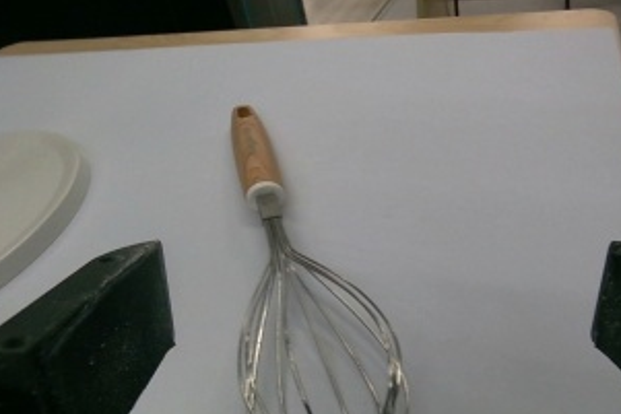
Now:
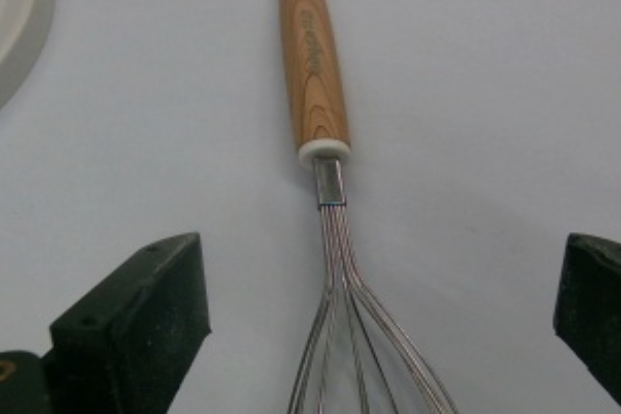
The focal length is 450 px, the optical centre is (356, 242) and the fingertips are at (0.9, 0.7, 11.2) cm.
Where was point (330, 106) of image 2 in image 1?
[263, 166]
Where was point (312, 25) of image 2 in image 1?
[250, 133]
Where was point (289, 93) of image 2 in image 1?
[238, 170]
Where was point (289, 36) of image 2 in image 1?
[237, 143]
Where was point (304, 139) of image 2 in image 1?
[247, 188]
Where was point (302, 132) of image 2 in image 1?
[245, 185]
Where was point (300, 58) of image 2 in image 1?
[243, 150]
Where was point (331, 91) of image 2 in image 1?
[264, 159]
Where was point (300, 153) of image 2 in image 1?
[247, 200]
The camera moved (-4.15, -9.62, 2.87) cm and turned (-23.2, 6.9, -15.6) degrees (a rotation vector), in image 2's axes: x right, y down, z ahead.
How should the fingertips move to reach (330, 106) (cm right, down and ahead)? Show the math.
In image 1: (263, 166)
Lens distortion: small
With the camera's turn undone = (263, 166) rotated by (23.2, -6.9, 15.6) degrees = (239, -91)
Parallax in y = -91 - 106 = -197 px
Pixels from centre = -91 - 242 = -333 px
Depth = (focal length × move down - pixels from centre × move ahead) / parallax = (450 × (-9.62) - (-333) × 2.87) / (-197) = (-4329 - (-955.71)) / (-197) = -3373.29 / (-197) = 17.1 cm
Right of the camera = (x - centre x) × depth / focal length = (330 - 356) × 17.1 / 450 = -1.0 cm
Down from the camera = (y - centre y) × depth / focal length = (106 - 242) × 17.1 / 450 = -5.2 cm
From the fingertips = (right, down, depth) - fingertips = (-1.0, -5.2, 17.1) - (0.9, 0.7, 11.2) = (-1.9, -5.9, 5.9) cm
Between the fingers? no
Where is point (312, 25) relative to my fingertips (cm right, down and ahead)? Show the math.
In image 1: (250, 133)
Lens distortion: small
With the camera's turn undone = (250, 133) rotated by (23.2, -6.9, 15.6) degrees = (231, -146)
Parallax in y = -146 - 25 = -171 px
Pixels from centre = -146 - 242 = -388 px
Depth = (focal length × move down - pixels from centre × move ahead) / parallax = (450 × (-9.62) - (-388) × 2.87) / (-171) = (-4329 - (-1113.56)) / (-171) = -3215.44 / (-171) = 18.8 cm
Right of the camera = (x - centre x) × depth / focal length = (312 - 356) × 18.8 / 450 = -1.8 cm
Down from the camera = (y - centre y) × depth / focal length = (25 - 242) × 18.8 / 450 = -9.1 cm
From the fingertips = (right, down, depth) - fingertips = (-1.8, -9.1, 18.8) - (0.9, 0.7, 11.2) = (-2.7, -9.8, 7.6) cm
Between the fingers? no
